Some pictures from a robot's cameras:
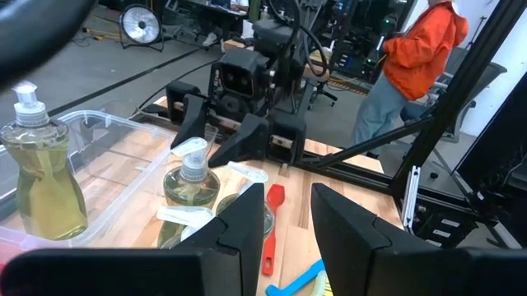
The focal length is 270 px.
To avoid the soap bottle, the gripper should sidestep right.
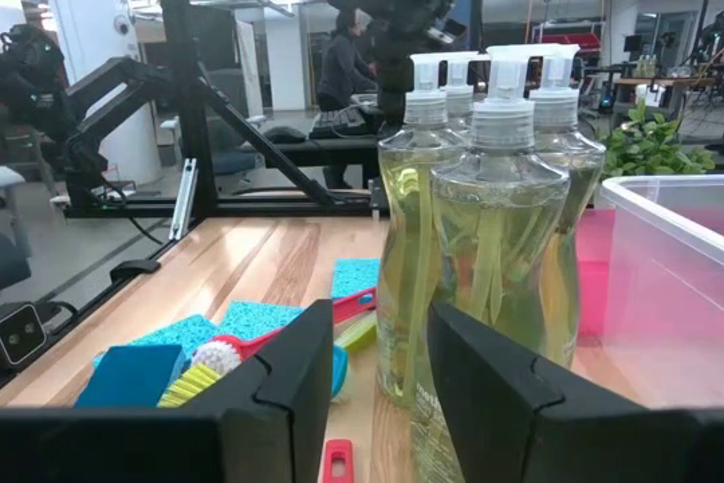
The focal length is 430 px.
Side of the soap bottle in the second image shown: right.
